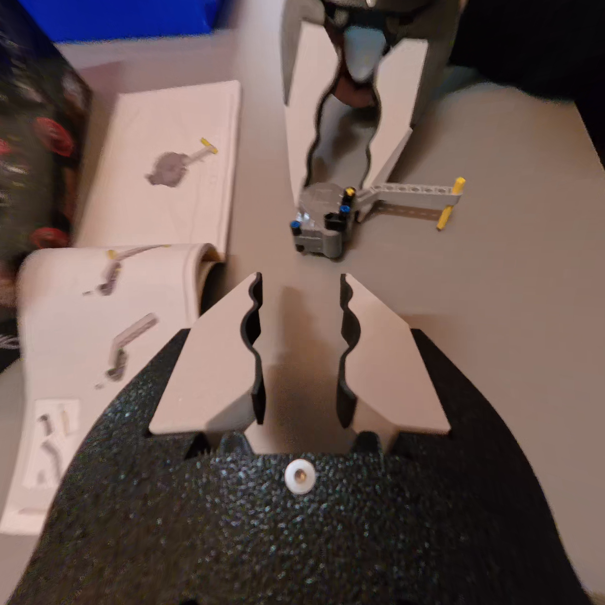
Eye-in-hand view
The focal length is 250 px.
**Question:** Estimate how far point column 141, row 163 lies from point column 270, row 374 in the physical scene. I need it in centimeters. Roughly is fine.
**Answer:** 23 centimeters

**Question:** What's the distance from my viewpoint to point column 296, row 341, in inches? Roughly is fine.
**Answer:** 7 inches

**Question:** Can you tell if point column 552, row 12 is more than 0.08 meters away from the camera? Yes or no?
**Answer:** yes

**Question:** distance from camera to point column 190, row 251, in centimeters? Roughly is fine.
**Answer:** 16 centimeters

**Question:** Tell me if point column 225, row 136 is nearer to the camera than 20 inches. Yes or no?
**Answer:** yes

